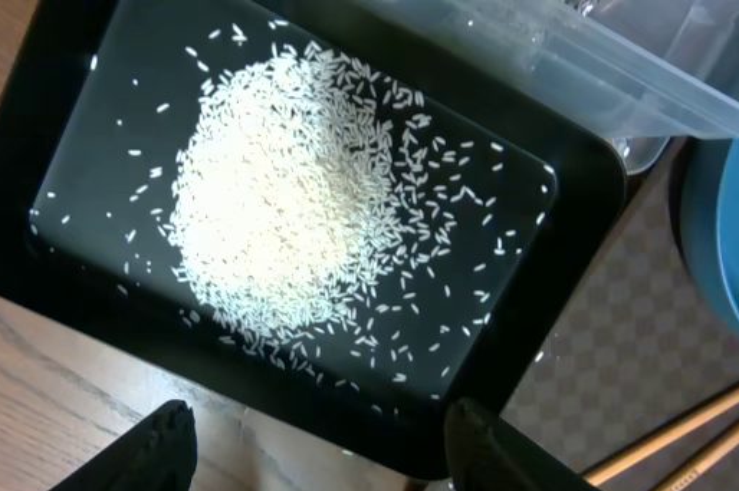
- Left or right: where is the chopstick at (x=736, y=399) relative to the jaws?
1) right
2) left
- 1
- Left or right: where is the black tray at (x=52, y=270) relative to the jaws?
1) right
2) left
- 2
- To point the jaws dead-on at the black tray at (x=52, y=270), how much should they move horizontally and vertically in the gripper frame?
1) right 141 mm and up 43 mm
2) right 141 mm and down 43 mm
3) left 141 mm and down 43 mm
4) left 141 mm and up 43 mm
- 3
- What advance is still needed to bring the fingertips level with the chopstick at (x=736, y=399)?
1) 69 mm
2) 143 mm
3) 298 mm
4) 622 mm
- 2
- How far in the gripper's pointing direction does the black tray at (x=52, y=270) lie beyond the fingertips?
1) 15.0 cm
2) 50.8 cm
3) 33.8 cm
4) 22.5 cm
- 1
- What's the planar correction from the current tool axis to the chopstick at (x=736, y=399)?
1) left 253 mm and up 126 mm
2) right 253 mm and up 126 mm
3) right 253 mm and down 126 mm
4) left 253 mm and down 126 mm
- 3
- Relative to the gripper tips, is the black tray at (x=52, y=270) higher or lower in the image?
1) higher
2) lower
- 1
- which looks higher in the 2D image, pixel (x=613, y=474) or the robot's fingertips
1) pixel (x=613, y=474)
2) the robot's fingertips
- 2
